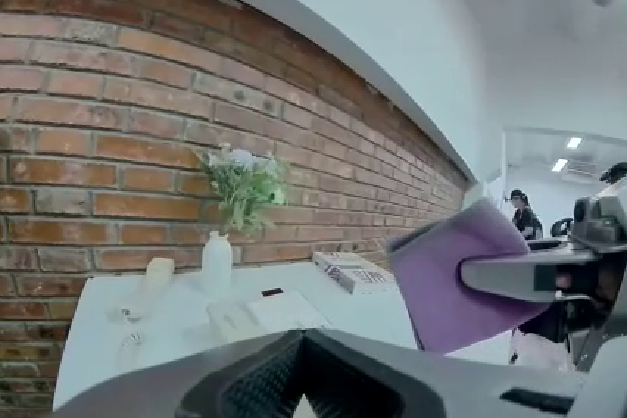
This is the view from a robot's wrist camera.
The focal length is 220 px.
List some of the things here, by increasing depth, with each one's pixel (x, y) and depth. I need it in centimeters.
- white book: [233, 321]; 26.9 cm
- white vase: [217, 258]; 42.4 cm
- green white flower bouquet: [246, 183]; 43.9 cm
- white box: [352, 271]; 61.8 cm

